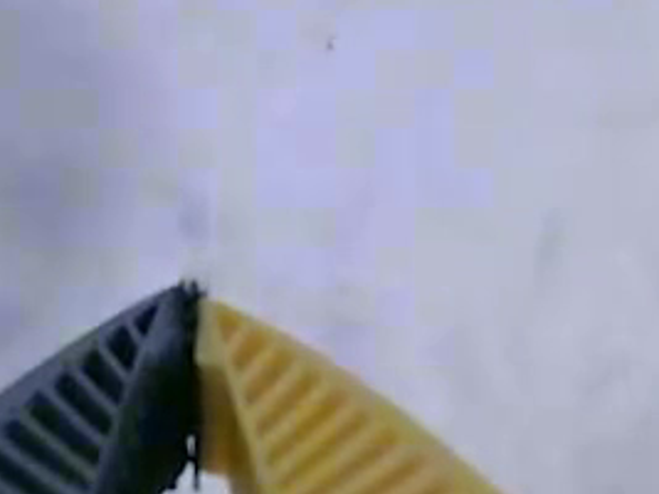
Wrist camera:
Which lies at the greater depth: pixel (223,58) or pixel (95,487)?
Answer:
Pixel (223,58)
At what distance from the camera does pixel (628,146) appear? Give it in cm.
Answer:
14.8cm
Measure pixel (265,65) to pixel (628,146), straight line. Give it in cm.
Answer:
4.9cm
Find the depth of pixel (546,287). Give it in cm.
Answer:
15.0cm
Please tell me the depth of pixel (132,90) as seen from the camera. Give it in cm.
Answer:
13.7cm
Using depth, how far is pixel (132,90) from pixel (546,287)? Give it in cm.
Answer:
6.0cm
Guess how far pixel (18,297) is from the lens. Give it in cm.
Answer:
14.0cm
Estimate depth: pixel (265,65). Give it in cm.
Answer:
13.9cm
